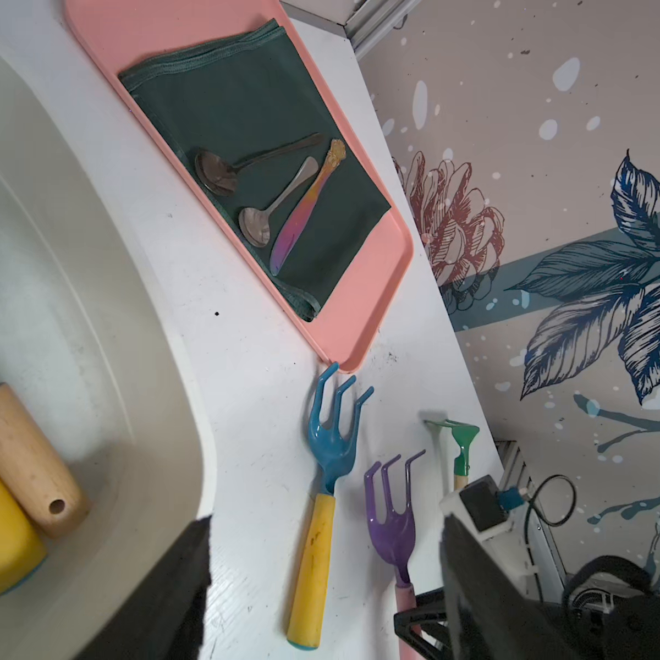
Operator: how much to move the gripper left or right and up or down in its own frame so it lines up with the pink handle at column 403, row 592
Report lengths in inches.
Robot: right by 2.8 inches, down by 10.7 inches
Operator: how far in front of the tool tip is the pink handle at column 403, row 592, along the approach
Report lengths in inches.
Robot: about 5.3 inches
